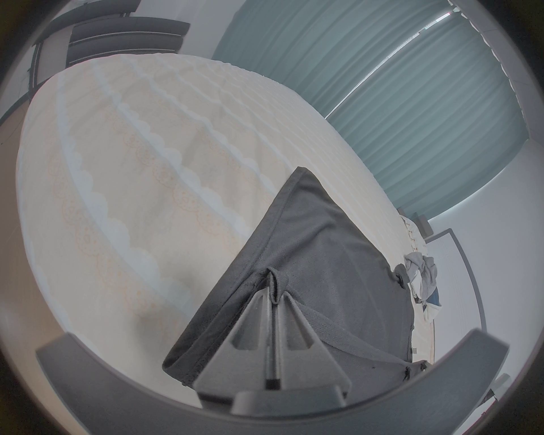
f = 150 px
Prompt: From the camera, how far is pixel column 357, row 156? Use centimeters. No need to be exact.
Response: 90 cm

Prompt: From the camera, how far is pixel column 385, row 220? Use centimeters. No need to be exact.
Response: 54 cm

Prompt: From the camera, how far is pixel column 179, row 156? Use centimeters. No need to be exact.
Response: 12 cm

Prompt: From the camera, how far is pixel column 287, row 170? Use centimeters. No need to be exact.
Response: 22 cm

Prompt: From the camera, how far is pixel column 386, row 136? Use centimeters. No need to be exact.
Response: 111 cm

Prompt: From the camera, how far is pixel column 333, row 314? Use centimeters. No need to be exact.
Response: 14 cm

